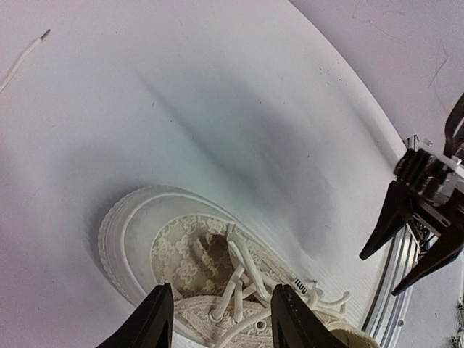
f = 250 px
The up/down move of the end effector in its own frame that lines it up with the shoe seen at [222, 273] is 51 mm down.
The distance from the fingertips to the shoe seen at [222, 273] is 76 mm.
